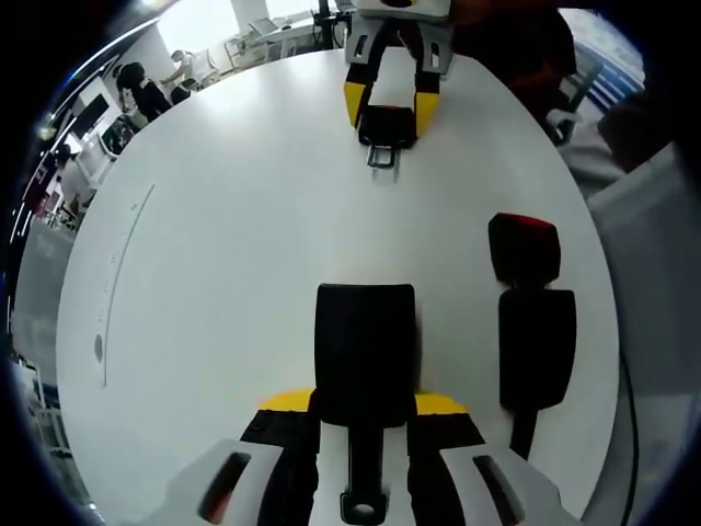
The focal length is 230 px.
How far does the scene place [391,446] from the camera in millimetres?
114

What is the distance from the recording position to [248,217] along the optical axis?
0.569ft

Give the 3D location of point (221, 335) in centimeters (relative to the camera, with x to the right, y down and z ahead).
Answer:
(-10.2, 4.1, 14.3)

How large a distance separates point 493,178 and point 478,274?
0.325 feet

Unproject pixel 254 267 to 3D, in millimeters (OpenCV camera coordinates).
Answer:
(-79, -8, 158)

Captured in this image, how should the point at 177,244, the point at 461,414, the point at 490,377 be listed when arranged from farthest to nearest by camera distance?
the point at 177,244 → the point at 490,377 → the point at 461,414

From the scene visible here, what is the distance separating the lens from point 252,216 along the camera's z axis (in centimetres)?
17.3

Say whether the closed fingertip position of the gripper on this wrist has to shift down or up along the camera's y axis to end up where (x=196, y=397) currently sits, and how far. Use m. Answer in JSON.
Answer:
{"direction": "down", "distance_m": 0.033}

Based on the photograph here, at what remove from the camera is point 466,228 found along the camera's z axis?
0.509 feet

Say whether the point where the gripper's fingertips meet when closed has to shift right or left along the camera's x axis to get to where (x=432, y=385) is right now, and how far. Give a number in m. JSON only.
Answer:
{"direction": "right", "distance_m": 0.038}

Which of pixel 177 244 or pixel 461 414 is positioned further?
pixel 177 244

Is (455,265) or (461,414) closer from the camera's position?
(461,414)

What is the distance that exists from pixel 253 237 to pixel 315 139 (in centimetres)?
11.7

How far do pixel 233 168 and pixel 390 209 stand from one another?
0.571 ft

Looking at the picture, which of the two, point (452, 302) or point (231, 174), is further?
point (231, 174)

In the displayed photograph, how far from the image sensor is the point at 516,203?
0.160 metres

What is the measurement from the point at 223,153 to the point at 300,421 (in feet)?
0.933

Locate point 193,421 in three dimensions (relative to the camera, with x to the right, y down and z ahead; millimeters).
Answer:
(-135, 113, 122)

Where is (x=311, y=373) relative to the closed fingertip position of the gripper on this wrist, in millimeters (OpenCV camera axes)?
(-35, -1, 16)

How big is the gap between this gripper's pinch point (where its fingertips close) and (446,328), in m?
0.059

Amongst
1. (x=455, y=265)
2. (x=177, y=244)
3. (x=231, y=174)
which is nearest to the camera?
(x=455, y=265)

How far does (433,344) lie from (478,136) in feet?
0.701

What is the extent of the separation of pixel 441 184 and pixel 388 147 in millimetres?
57

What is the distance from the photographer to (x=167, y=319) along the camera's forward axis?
5.94 inches

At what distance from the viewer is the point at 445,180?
170 millimetres

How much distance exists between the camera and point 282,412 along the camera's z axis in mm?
76

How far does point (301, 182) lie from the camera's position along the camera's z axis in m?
0.180
